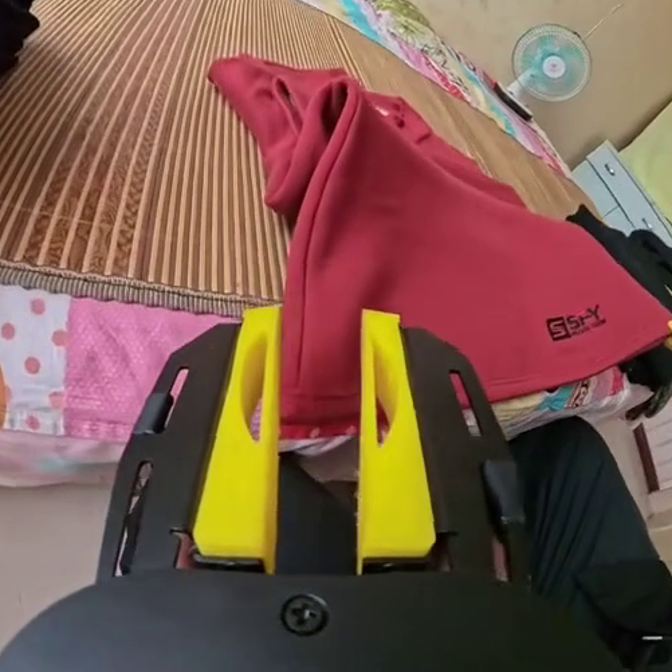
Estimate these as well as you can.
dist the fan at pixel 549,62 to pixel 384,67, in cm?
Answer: around 117.8cm
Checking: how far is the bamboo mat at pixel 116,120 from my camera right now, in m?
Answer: around 0.241m
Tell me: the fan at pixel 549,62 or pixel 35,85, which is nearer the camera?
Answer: pixel 35,85
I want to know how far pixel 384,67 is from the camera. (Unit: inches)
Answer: around 27.1in
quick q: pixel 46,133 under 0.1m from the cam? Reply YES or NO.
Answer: NO
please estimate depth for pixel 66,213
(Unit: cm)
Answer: around 18.8cm
